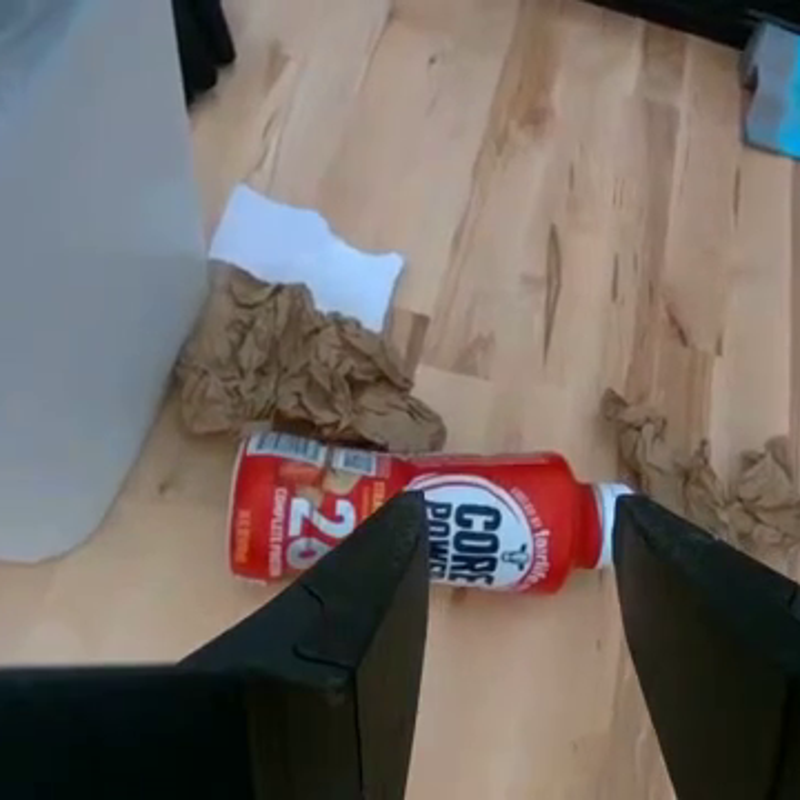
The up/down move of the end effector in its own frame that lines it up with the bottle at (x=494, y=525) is 10.4 centimetres down.
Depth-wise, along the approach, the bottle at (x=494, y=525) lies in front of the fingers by 18.7 centimetres.
